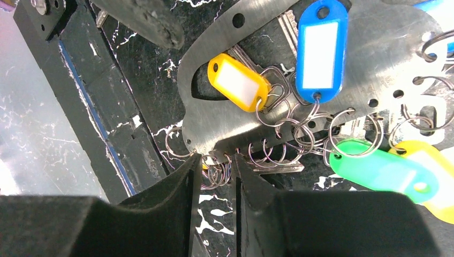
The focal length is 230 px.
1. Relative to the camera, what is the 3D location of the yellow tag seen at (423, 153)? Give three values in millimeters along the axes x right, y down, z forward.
(92, 11, 108)
